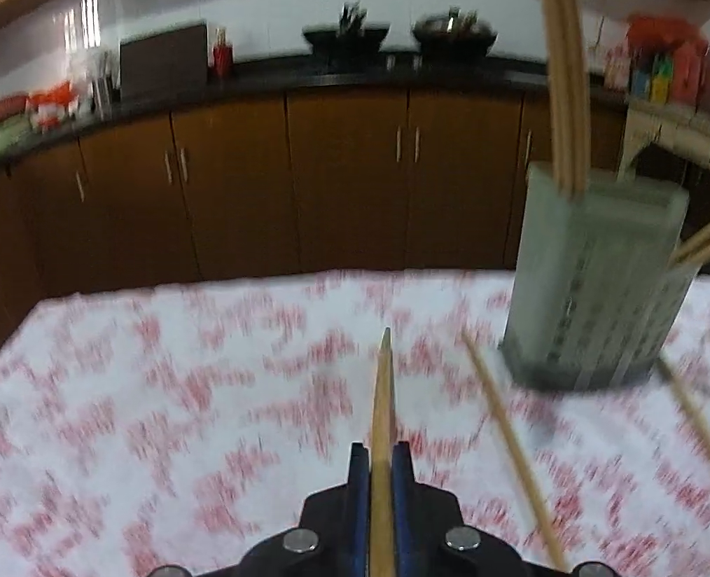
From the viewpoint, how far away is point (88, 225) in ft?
4.581

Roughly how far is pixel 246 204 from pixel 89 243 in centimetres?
65.8

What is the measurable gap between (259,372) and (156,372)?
0.285 feet

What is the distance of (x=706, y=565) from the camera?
0.145m

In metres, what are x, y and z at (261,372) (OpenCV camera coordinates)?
(-0.069, 0.061, 0.308)

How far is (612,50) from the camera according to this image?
1.542 m

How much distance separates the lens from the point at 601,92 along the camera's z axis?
1.385m

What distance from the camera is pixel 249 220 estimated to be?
1.450 metres

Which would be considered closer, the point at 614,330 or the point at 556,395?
the point at 614,330

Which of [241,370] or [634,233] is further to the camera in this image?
[241,370]

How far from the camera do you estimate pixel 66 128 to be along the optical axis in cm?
129.0

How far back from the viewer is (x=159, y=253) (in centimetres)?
149.1

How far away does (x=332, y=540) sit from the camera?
0.229ft

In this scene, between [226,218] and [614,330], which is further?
[226,218]

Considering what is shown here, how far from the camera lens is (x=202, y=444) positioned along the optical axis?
0.252 meters

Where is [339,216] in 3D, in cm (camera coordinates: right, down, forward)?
(-5.5, -24.9, 146.3)

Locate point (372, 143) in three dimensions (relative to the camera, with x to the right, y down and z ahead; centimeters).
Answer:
(5.2, -47.0, 133.2)

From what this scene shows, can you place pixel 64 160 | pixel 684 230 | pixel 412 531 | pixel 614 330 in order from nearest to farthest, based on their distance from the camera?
1. pixel 412 531
2. pixel 614 330
3. pixel 684 230
4. pixel 64 160

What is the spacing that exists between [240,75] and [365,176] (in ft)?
2.489

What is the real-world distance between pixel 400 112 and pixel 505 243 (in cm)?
62.0

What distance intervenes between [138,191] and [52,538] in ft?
4.577

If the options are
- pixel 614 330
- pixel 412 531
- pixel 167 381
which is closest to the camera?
pixel 412 531

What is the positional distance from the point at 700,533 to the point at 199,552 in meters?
0.296
